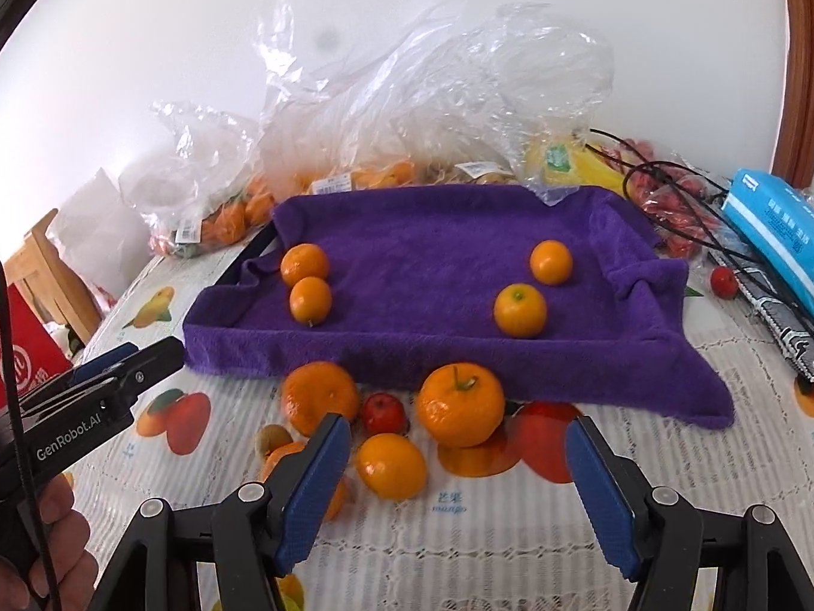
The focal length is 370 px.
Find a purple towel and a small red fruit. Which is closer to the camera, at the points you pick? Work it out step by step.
Purple towel: pixel (426, 229), depth ≈ 34.5 cm
Small red fruit: pixel (384, 412), depth ≈ 18.6 cm
Compare the depths: 18.6 < 34.5
Closer: small red fruit
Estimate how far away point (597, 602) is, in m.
0.121
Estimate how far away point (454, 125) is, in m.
0.311
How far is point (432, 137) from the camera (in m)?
0.329
